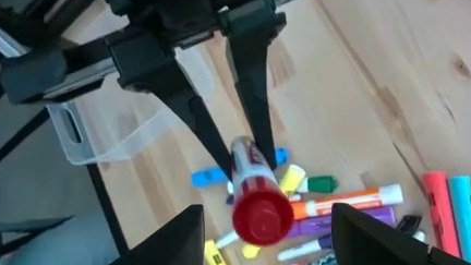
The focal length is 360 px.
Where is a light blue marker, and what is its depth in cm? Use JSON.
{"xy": [460, 181], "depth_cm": 30.5}
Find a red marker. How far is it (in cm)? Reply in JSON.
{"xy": [434, 177], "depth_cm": 31.4}
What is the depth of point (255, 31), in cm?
16.5
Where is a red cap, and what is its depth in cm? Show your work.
Position in the image: (262, 214)
Edges: (237, 234), (286, 197)
Apparent span = √((286 - 237)² + (234 - 197)²) = 61 px
Actual span ≈ 1.8 cm
Depth = focal length · actual span / apparent span = 360 · 1.8 / 61 = 10.6 cm
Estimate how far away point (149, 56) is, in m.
0.167
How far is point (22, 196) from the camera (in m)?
1.885
